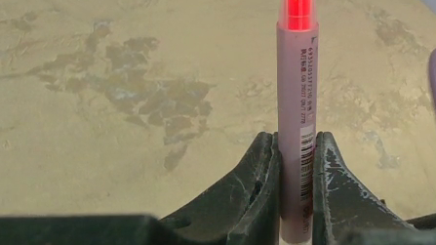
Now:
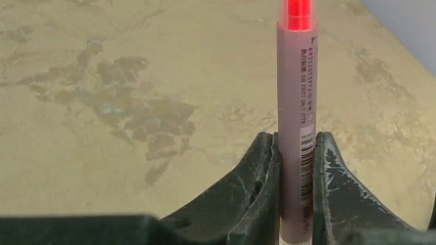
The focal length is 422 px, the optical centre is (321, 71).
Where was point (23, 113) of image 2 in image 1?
[35, 105]
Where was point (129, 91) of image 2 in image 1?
[141, 73]
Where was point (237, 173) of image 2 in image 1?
on the gripper
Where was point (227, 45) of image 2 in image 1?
[239, 17]
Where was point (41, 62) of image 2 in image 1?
[48, 50]
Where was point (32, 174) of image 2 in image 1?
[49, 167]
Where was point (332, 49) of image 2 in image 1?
[349, 13]
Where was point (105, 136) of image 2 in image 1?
[120, 122]
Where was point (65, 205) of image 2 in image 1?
[86, 197]
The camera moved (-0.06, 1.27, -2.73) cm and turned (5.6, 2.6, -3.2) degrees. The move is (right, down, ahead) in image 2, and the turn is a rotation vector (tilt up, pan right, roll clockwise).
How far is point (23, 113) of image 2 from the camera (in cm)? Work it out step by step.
Same point in image 1: (35, 105)
Lens distortion: small
Without the rotation = (35, 105) rotated by (-5.6, -2.6, 3.2) degrees = (0, 131)
Parallax in x = 0 - 23 = -23 px
Pixels from centre = 0 - 321 = -321 px
Depth = (focal length * move right - pixels from centre * move ahead) / parallax = (422 * (-0.06) - (-321) * (-2.73)) / (-23) = (-25.32 - 876.33) / (-23) = -901.65 / (-23) = 39.2 cm
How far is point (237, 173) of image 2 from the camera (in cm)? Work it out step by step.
Same point in image 1: it moves with the camera, so can't triangulate
Depth by eye ~ 10.2 cm
